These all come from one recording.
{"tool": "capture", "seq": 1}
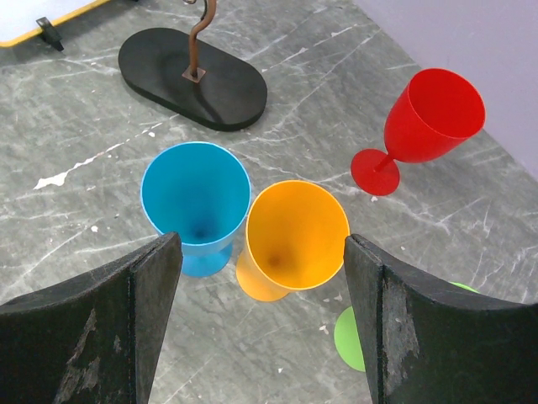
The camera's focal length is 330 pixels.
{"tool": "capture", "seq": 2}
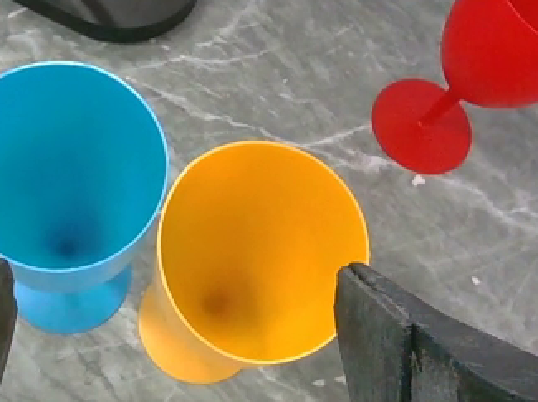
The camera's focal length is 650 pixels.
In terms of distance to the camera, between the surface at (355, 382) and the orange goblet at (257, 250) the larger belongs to the orange goblet at (257, 250).
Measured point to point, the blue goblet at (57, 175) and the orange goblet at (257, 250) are 0.104 m apart.
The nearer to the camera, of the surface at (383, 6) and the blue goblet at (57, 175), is the blue goblet at (57, 175).
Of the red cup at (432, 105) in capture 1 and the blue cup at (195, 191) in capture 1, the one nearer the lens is the blue cup.
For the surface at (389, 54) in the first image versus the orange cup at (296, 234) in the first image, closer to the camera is the orange cup at (296, 234) in the first image.
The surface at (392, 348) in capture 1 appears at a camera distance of 0.092 m.
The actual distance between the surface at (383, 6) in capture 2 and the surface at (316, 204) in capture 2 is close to 0.285 m.
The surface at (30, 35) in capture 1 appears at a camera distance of 0.436 m.
